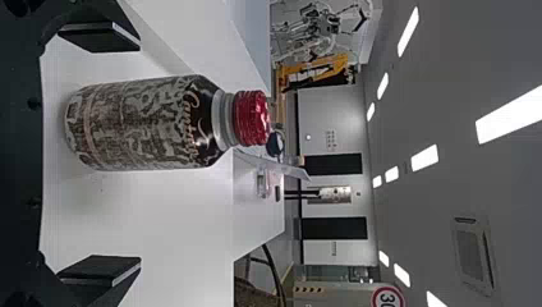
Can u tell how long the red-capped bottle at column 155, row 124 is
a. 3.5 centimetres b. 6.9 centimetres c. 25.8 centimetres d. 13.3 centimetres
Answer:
d.
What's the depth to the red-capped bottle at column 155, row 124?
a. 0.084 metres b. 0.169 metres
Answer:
b.
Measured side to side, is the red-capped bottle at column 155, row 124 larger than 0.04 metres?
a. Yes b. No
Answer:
a.
